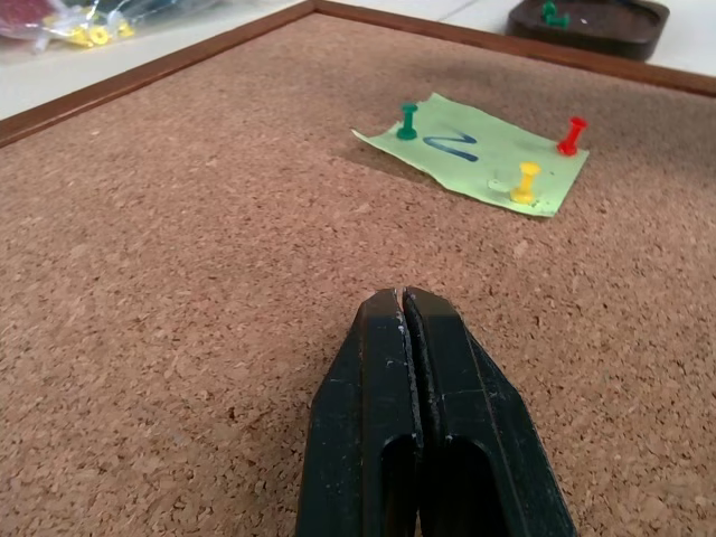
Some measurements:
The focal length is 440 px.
[INFO] the small pale yellow-green paper note at column 472, row 149 depth estimate: 16.5cm
[INFO] the yellow pin at column 525, row 182 camera depth: 14.7cm
[INFO] measured depth of the dark reddish-brown shallow tray at column 590, row 25: 26.2cm
[INFO] the green pin at column 408, row 119 farther than the surface at column 487, row 304 by: 5.8cm
